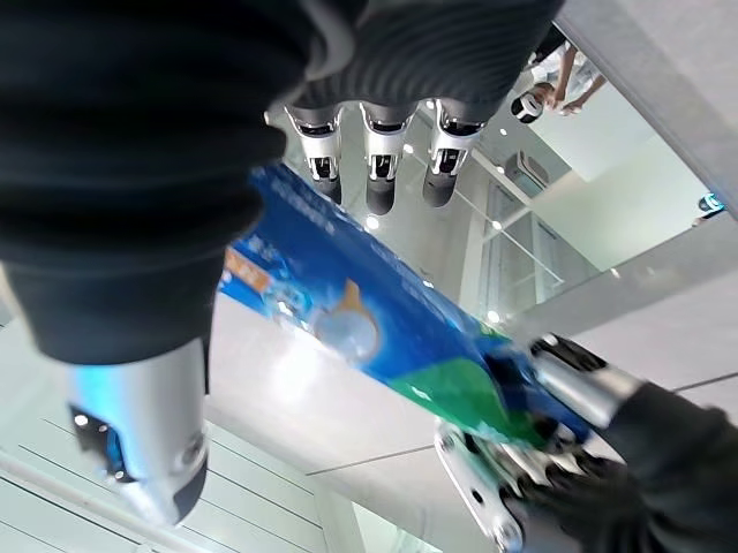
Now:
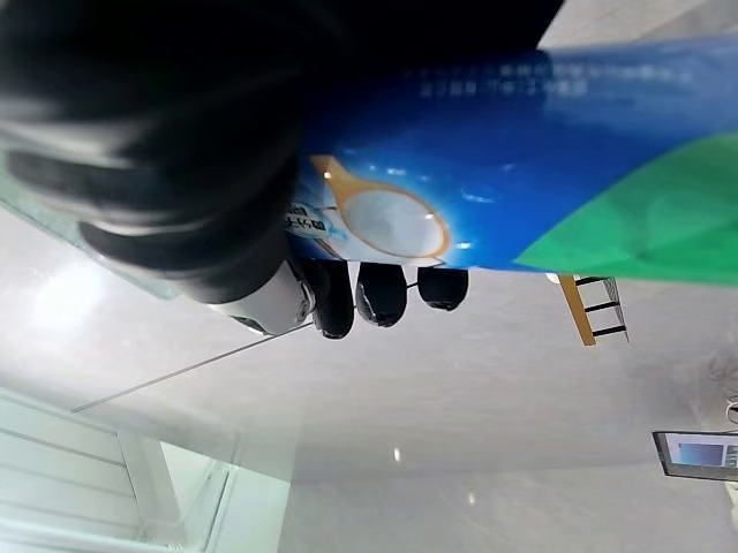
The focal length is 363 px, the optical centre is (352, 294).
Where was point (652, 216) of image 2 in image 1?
moved
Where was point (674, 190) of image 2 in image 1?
moved
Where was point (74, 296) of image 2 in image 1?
[326, 384]
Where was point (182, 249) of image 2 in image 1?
on the gripper
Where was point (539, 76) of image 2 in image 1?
moved
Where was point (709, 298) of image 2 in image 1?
out of view
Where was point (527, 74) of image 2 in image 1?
moved
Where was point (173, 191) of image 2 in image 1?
on the gripper
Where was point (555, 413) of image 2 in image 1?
out of view
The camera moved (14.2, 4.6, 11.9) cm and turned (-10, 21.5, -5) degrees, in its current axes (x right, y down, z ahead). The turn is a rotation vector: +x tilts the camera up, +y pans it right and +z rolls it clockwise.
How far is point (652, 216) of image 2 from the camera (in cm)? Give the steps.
Match in image 1: it moved, so can't triangulate
Depth ≈ 6.5 cm
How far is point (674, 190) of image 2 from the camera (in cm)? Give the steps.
Match in image 1: it moved, so can't triangulate
Depth ≈ 6.2 cm
